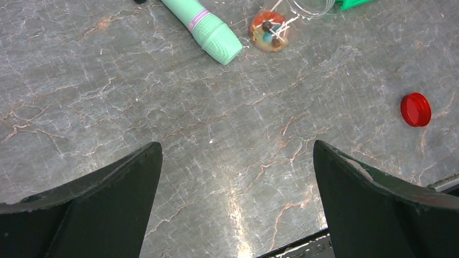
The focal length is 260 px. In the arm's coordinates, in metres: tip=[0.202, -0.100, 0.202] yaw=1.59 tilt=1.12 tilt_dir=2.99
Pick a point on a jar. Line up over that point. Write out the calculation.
Jar: at (302, 1)
Going straight down, the gripper lands at: (186, 160)
Offset right in the image: about 0.111 m
Offset up in the image: about 0.178 m
Image right, in the arm's axes = (cos(yaw), sin(yaw)) = (cos(1.59), sin(1.59)) = (-0.019, 1.000)
Image up, in the arm's axes = (-sin(yaw), cos(yaw)) = (-1.000, -0.019)
Move = offset right * image right + offset up * image up = 0.111 * (-0.019, 1.000) + 0.178 * (-1.000, -0.019) = (-0.180, 0.108) m
Target = tip + move = (0.202, -0.100) + (-0.180, 0.108) = (0.022, 0.008) m
Length of the move = sqrt((-0.180)^2 + 0.108^2) = 0.210 m
Lined up before moving (within 0.02 m)? 0.210 >= 0.02, so no
